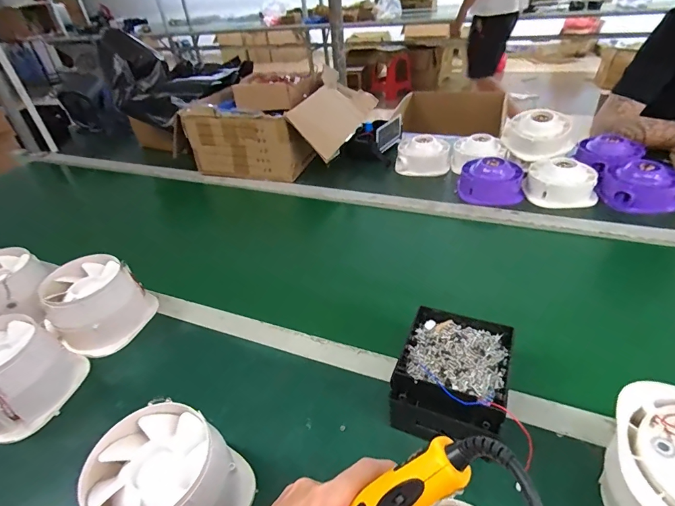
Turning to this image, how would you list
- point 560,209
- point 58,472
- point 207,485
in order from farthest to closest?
1. point 560,209
2. point 58,472
3. point 207,485

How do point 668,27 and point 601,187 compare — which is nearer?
point 601,187

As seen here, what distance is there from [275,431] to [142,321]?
0.328m

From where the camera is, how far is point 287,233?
3.901 ft

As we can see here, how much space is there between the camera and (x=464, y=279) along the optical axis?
1018 millimetres

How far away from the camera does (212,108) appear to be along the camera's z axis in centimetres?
95.9

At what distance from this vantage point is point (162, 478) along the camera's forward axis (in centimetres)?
35.9

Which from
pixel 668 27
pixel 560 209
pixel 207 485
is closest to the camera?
pixel 207 485

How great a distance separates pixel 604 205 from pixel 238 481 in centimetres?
83.5

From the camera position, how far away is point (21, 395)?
0.496 m

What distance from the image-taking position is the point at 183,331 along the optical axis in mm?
622

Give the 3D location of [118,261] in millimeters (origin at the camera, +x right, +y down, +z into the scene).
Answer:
(-362, 15, 641)

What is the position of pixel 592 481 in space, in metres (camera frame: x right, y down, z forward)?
(0.263, 0.236, 0.400)

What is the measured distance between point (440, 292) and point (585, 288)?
361 millimetres

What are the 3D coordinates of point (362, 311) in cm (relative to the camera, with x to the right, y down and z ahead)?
(7.4, 17.6, 115.6)

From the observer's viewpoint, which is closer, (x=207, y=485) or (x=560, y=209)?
(x=207, y=485)

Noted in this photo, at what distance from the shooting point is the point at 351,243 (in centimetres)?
109.2

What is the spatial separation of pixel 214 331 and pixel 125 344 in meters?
0.150

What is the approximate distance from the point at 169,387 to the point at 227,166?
2.285ft

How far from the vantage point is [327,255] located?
1.147m

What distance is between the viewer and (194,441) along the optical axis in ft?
1.242

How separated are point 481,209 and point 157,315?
2.183ft

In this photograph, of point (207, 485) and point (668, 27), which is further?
point (668, 27)
